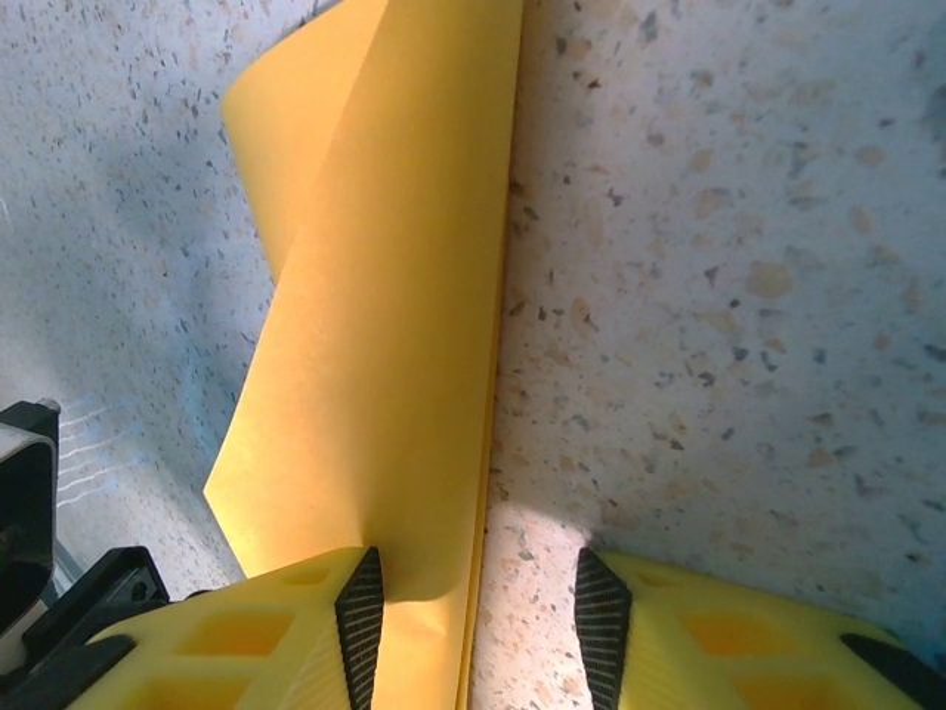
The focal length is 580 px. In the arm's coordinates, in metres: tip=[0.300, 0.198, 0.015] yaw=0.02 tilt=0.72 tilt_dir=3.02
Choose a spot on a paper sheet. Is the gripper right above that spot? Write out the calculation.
Paper sheet: pixel (370, 126)
Going straight down, the gripper lands at: (524, 542)
Offset right in the picture ~ -0.018 m
Offset up in the picture ~ 0.067 m
Picture right, in the arm's axes = (cos(yaw), sin(yaw)) = (cos(0.02), sin(0.02)) = (1.000, 0.020)
Picture up, in the arm's axes = (-sin(yaw), cos(yaw)) = (-0.020, 1.000)
Move = offset right * picture right + offset up * picture up = -0.018 * (1.000, 0.020) + 0.067 * (-0.020, 1.000) = (-0.019, 0.067) m
New position = tip + move = (0.300, 0.198) + (-0.019, 0.067) = (0.281, 0.265) m
Length of the move = sqrt((-0.019)**2 + 0.067**2) = 0.070 m
Lined up (within 0.02 m)? 0.070 >= 0.02, so no
